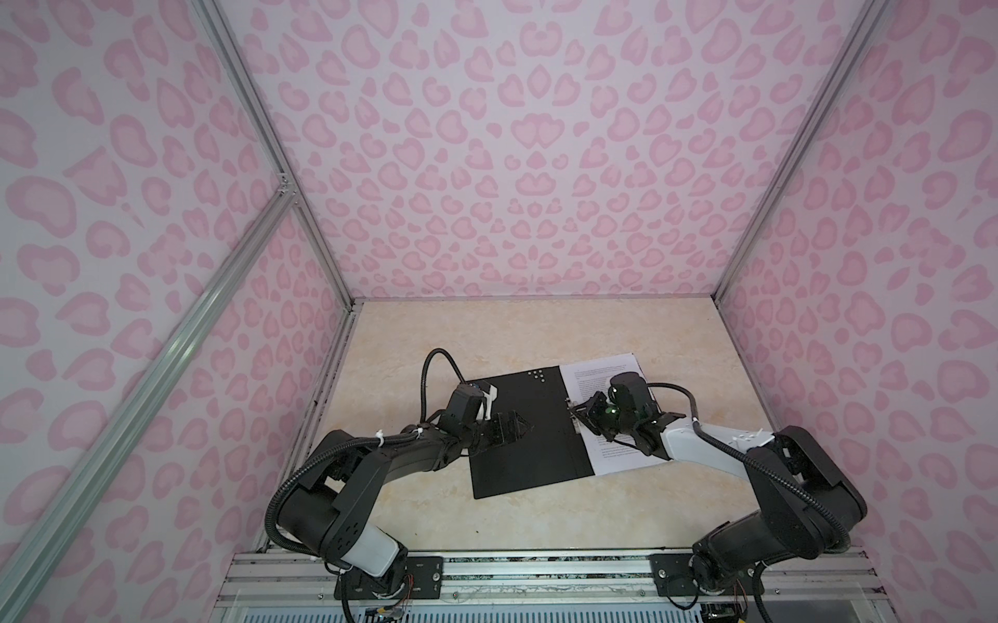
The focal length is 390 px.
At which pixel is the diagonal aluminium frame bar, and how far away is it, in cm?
(128, 406), 55.1 cm
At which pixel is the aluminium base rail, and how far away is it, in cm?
(258, 581), 76.3 cm
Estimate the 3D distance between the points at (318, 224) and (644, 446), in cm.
97.8
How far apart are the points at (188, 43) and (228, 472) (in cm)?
79.2
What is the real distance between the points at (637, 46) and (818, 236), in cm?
57.7
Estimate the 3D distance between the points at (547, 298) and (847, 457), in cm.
82.5
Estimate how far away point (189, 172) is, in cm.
68.7
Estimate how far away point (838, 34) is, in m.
0.75
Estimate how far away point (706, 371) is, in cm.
106.0
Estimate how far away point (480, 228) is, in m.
1.08
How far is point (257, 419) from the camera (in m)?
0.85
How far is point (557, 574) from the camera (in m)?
0.76
